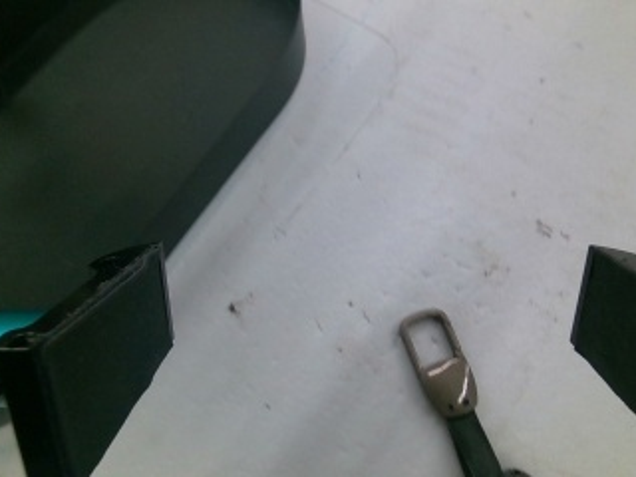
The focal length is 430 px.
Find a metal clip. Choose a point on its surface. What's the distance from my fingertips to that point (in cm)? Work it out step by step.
Where the fingertips would meet: pixel (364, 267), depth: about 11.4 cm
Metal clip: pixel (446, 376), depth: about 17.0 cm
Ahead = object depth - fingertip depth = 17.0 - 11.4 = 5.6 cm
Right of the fingertips: about 3.7 cm
Down from the fingertips: about 4.7 cm
Total distance = sqrt(ahead^2 + right^2 + down^2) = sqrt(5.6^2 + 3.7^2 + 4.7^2) = 8.2 cm
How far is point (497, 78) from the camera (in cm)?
22.5
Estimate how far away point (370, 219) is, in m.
0.202
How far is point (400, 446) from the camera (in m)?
0.170
